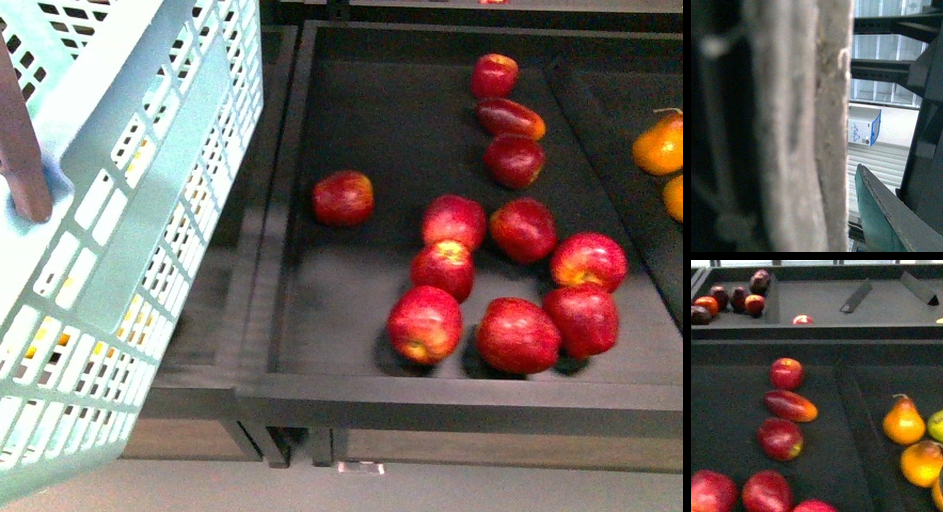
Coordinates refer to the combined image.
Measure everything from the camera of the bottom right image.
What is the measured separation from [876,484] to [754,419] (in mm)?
315

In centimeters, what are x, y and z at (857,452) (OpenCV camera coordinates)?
(8.0, 13.4, 70.0)

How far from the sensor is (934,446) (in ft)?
2.09

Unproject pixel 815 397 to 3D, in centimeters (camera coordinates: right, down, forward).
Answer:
(-0.7, 2.9, 85.3)

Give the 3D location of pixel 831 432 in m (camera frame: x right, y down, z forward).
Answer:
(0.031, 0.101, 0.748)

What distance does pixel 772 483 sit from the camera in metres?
0.53

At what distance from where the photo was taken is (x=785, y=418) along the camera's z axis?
2.503 feet

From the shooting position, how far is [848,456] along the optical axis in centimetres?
69.0

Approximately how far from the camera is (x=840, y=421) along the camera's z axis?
78.1cm

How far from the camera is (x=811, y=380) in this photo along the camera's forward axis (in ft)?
3.02

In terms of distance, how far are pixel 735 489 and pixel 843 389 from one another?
402 mm

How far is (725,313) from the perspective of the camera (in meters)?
1.28

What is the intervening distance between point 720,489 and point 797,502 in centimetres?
14.1

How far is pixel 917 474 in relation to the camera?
603 millimetres

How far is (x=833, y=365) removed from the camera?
97.2cm
